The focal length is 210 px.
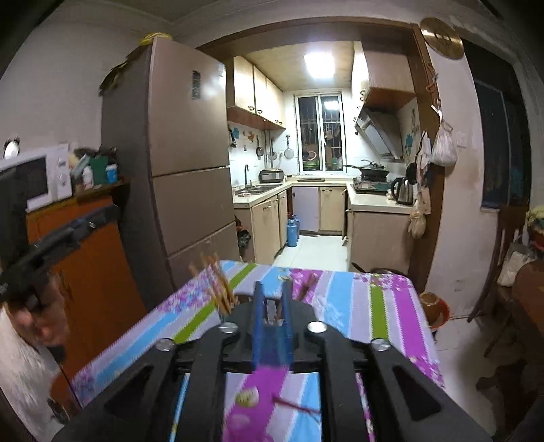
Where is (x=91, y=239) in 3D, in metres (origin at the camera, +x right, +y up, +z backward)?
(-0.803, -0.036, -0.677)

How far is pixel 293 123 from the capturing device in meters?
3.12

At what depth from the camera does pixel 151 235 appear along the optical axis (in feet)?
2.81

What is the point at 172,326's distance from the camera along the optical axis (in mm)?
493

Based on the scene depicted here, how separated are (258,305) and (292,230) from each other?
273.2 centimetres

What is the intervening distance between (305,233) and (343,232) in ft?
2.02

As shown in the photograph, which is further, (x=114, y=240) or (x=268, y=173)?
(x=268, y=173)

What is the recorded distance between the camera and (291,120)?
3.11 m

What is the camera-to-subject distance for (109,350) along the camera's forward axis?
0.37 meters

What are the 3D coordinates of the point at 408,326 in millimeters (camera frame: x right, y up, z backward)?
(355, -244, -415)

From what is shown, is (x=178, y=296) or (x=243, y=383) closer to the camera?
(x=243, y=383)

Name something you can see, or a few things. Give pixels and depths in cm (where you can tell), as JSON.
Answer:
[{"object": "holder", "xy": [272, 354]}, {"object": "loose reddish stick", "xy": [296, 406], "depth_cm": 27.4}, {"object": "fanned chopstick tops", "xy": [218, 282]}]

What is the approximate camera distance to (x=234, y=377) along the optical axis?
1.139 feet

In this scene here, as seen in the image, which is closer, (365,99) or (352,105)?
(365,99)

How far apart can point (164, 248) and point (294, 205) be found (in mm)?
2441

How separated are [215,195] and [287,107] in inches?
107.57

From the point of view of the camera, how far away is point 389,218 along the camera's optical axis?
1363 millimetres

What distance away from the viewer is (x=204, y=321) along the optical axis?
516 mm
